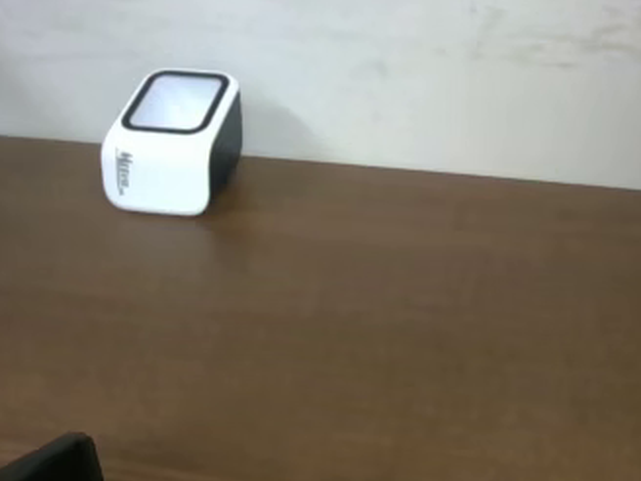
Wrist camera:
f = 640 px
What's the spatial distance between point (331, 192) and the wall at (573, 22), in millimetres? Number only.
263
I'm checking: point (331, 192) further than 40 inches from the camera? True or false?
false
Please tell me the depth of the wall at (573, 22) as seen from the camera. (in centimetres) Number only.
53.0
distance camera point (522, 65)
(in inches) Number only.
21.9
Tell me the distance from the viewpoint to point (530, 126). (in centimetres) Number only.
58.2
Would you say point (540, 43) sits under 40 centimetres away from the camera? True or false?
false
